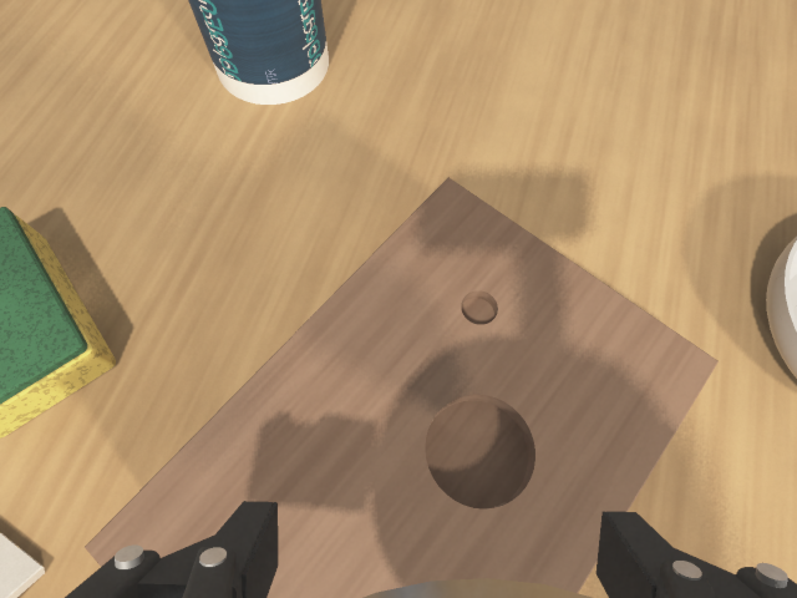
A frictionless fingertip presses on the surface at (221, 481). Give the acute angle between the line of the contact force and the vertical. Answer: roughly 0°
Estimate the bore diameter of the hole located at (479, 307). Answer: roughly 1.3 cm
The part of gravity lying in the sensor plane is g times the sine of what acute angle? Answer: roughly 23°
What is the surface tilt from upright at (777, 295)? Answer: roughly 5°
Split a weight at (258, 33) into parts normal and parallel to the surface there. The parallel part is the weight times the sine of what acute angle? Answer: roughly 90°
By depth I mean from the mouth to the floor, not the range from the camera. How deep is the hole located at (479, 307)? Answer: roughly 0.6 cm
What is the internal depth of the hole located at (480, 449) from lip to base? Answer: roughly 1.0 cm
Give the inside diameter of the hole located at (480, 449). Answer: roughly 3.4 cm
